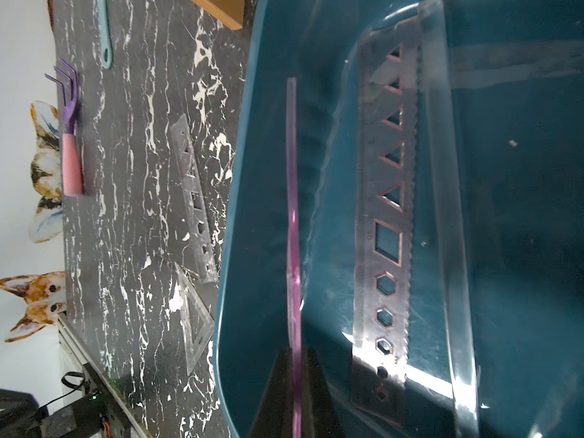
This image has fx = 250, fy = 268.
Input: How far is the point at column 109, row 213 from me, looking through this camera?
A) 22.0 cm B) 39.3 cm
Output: B) 39.3 cm
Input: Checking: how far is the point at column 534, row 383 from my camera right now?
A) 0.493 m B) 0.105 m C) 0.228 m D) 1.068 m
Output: B) 0.105 m
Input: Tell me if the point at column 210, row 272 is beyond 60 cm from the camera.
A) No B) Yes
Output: A) No
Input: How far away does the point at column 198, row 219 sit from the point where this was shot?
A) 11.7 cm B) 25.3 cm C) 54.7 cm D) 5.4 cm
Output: B) 25.3 cm
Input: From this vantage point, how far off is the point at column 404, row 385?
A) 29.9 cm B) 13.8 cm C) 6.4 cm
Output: B) 13.8 cm
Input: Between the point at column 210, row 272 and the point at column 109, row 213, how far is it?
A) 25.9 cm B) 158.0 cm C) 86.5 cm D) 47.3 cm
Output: A) 25.9 cm
